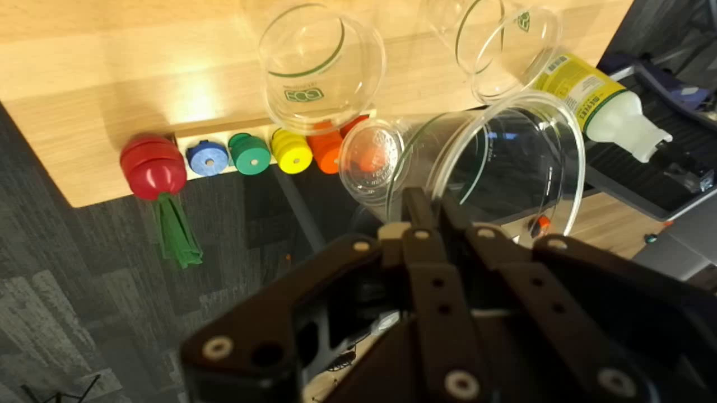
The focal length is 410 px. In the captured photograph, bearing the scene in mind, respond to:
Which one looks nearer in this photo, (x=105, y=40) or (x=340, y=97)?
(x=105, y=40)

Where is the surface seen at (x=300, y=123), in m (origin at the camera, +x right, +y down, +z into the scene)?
(-0.063, -0.085, 0.434)

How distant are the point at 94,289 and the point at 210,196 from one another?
584mm

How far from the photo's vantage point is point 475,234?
0.428 feet

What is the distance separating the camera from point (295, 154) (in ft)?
1.366

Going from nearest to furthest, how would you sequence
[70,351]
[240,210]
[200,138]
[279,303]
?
[279,303]
[200,138]
[240,210]
[70,351]

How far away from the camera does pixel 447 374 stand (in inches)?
2.71

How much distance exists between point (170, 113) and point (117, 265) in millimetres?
1415

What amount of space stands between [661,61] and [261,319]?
4.043 metres

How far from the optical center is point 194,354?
3.12 inches

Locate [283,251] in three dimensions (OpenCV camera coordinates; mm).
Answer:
(-358, 226, 1922)

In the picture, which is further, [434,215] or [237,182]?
[237,182]

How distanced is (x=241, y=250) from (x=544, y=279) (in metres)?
1.800

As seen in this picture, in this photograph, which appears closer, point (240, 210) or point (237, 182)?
point (237, 182)

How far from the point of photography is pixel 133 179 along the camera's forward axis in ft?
1.138

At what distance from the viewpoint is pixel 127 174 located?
0.349 meters

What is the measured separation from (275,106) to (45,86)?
185mm

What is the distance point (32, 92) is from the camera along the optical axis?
308 millimetres

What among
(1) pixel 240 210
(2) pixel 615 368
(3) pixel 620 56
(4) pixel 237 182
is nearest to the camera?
(2) pixel 615 368

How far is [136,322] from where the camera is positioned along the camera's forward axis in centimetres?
180.5

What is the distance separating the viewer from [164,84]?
1.144 ft

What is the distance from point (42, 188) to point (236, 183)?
1.860 ft

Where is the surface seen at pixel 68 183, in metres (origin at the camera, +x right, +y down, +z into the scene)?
(-0.264, -0.018, 0.372)
